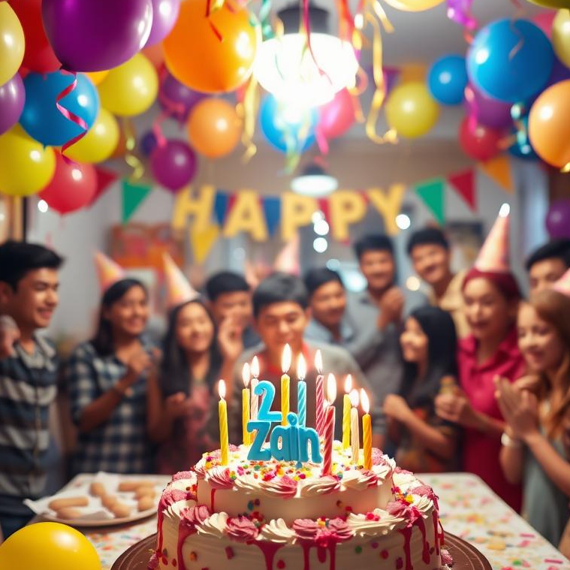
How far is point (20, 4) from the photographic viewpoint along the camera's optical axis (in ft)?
6.78

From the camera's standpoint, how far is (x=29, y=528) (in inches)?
60.4

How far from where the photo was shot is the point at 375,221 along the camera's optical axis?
4949mm

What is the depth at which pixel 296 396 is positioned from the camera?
3605 mm

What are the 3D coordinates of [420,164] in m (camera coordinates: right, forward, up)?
(0.93, 5.03, 0.83)

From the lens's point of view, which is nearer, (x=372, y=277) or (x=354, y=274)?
(x=372, y=277)

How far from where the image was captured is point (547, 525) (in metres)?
2.79

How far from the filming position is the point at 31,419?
3017mm

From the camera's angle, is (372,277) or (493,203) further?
(493,203)

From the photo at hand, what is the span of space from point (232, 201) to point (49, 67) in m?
2.39

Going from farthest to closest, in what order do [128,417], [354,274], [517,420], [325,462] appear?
[354,274], [128,417], [517,420], [325,462]

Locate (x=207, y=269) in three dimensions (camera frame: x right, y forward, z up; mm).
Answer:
(-515, 4873, 105)

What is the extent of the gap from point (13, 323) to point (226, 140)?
145cm

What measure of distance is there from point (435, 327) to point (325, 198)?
133 centimetres

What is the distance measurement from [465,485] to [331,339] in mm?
1465

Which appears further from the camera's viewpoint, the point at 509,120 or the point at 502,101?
the point at 509,120

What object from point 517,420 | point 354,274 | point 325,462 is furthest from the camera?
point 354,274

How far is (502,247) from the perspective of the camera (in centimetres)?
337

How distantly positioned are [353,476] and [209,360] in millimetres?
2214

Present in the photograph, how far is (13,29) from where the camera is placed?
1.87 m

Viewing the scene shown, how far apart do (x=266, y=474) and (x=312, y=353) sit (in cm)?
209

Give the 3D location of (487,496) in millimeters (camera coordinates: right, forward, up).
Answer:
(700, 2553, -734)

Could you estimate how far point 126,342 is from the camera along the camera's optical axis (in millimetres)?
3750
